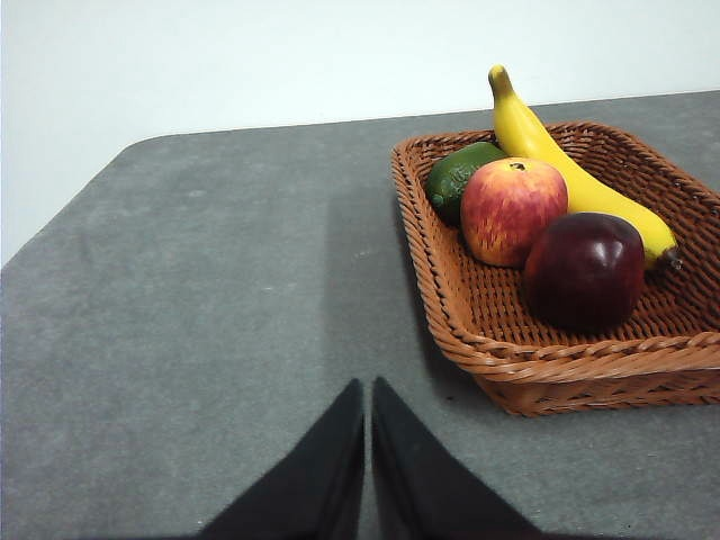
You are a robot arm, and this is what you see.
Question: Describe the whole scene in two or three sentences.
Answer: A brown woven basket holding a banana, a red and yellow apple, a dark maroon fruit and a dark green fruit sits on the right side of a grey surface. The left side of the surface is bare, with a pale background behind it. Two dark gripper fingers reach in from the bottom edge.

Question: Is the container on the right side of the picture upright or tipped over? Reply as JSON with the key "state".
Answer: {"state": "upright"}

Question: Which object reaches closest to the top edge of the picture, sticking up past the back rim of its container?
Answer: It is a yellow banana.

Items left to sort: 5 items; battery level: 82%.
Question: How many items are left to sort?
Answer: There are 5 items left to sort.

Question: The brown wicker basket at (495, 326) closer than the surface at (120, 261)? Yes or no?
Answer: Yes.

